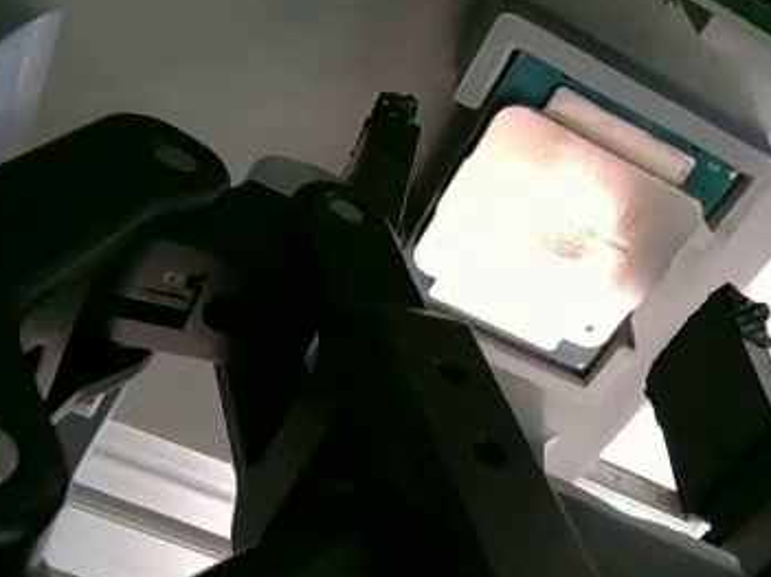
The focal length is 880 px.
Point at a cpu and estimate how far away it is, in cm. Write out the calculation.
Location: (550, 238)
Endpoints: (450, 181), (644, 297)
Size in the image = √((644 − 450)² + (297 − 181)²) = 226 px
Real size ≈ 4.3 cm
Distance = focal length × real size / size in the image = 880 × 4.3 / 226 = 16.7 cm
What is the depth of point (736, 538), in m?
0.12
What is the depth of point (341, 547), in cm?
7.3
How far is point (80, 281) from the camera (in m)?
0.09
